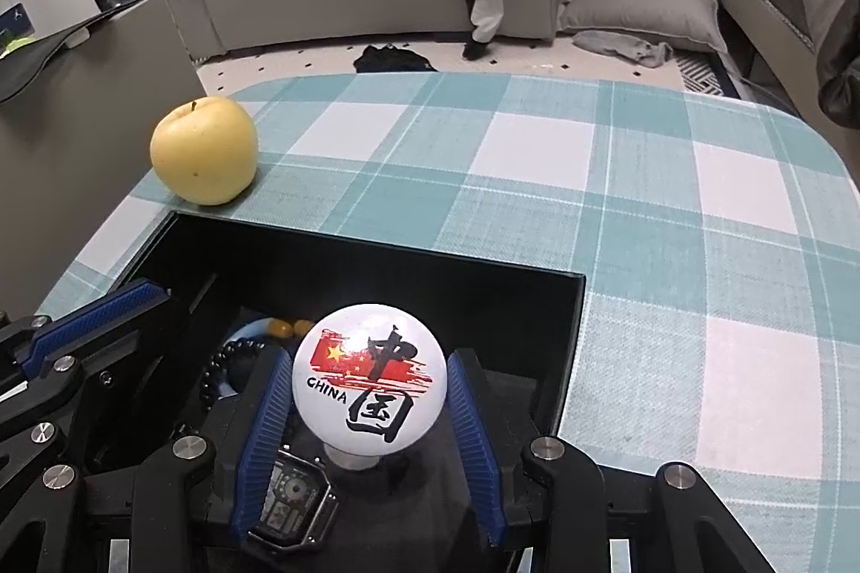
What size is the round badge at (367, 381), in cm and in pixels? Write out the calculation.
Actual size ≈ 4.2 cm
Endpoints: (315, 434), (423, 325)
Size in pixels = √((423 - 315)² + (434 - 325)²) = 153 px
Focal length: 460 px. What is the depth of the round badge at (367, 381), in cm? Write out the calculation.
Distance from the camera = focal length · actual size / size in pixels = 460 · 4.2 / 153 = 12.6 cm
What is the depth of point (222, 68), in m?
1.514
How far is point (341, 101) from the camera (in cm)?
37.9
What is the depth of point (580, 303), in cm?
11.8
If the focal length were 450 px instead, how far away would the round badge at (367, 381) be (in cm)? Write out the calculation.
Distance from the camera = focal length · actual size / size in pixels = 450 · 4.2 / 153 = 12.4 cm
